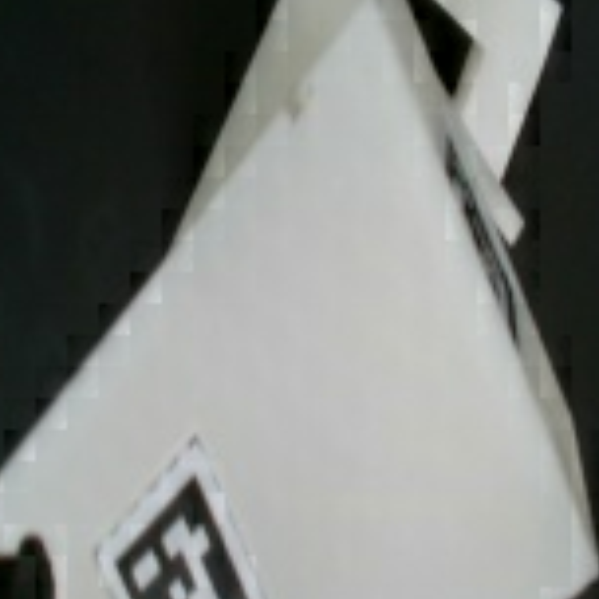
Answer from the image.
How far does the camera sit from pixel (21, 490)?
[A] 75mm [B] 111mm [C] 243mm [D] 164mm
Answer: [B] 111mm
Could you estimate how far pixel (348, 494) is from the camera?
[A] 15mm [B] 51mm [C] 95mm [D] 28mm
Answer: [C] 95mm
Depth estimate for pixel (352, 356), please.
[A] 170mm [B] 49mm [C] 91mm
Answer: [C] 91mm
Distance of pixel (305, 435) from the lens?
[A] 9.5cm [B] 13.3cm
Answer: [A] 9.5cm
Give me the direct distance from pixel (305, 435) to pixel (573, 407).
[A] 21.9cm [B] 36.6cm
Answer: [A] 21.9cm
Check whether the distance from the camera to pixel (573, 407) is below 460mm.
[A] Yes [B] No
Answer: [A] Yes
